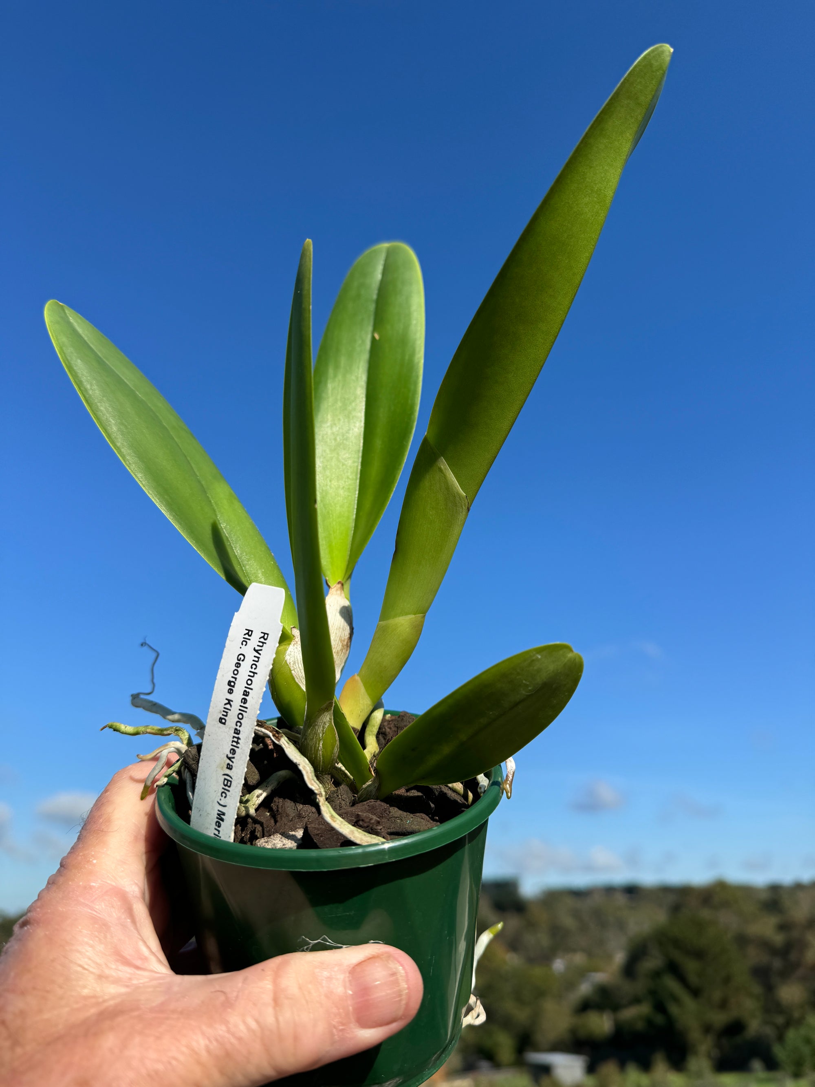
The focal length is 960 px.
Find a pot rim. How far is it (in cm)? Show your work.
Position in the image: (328, 854)
Edges: (175, 841), (494, 809)
Size in pixels = √((494 − 175)² + (841 − 809)²) = 321 px
Actual size ≈ 10.4 cm
Depth = focal length × actual size / size in pixels = 960 × 10.4 / 321 = 31.1 cm
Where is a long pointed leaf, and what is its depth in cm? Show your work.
Position in the image: (498, 372)
Edges: (351, 719), (655, 46)
Size in pixels = √((655 − 351)² + (719 − 46)²) = 738 px
Actual size ≈ 25.7 cm
Depth = focal length × actual size / size in pixels = 960 × 25.7 / 738 = 33.4 cm
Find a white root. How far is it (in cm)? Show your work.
Position in the image: (321, 792)
Edges: (266, 725), (363, 845)
Size in pixels = √((363 − 266)² + (845 − 725)²) = 154 px
Actual size ≈ 5.2 cm
Depth = focal length × actual size / size in pixels = 960 × 5.2 / 154 = 32.4 cm
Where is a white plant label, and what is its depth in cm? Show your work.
Position in the image: (236, 710)
Edges: (208, 832), (264, 586)
Size in pixels = √((264 − 208)² + (832 − 586)²) = 252 px
Actual size ≈ 8.5 cm
Depth = focal length × actual size / size in pixels = 960 × 8.5 / 252 = 32.4 cm
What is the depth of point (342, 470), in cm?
41.8
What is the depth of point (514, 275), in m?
0.32
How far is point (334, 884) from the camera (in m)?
0.31
